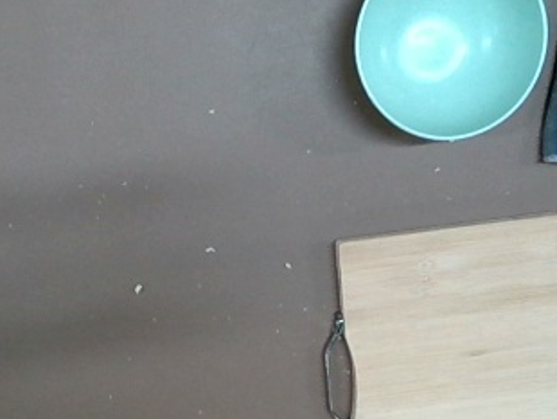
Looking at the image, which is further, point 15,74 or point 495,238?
point 495,238

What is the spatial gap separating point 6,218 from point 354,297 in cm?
28.4

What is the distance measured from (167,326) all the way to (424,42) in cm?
29.7

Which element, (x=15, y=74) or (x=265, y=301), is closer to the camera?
(x=15, y=74)

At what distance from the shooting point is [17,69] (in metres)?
0.52

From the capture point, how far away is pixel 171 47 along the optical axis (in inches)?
20.86

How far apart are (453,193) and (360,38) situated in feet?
0.48

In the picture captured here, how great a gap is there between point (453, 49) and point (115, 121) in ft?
0.85

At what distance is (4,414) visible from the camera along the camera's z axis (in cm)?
56.1

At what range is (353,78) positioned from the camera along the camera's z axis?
546 mm

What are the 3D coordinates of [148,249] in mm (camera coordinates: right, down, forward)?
(-105, 32, 551)

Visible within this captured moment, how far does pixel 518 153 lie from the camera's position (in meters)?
0.57

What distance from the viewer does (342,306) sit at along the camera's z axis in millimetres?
560

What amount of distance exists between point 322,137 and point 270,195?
0.06 meters

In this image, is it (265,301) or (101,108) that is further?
(265,301)

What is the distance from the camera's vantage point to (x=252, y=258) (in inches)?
22.02

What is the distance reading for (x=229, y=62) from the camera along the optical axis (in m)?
0.54

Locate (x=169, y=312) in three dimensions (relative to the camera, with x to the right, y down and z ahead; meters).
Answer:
(-0.089, 0.084, 0.560)

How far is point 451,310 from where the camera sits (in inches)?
22.36

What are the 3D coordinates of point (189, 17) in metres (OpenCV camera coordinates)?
(-0.067, -0.143, 0.528)

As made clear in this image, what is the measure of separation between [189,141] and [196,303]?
0.13 meters
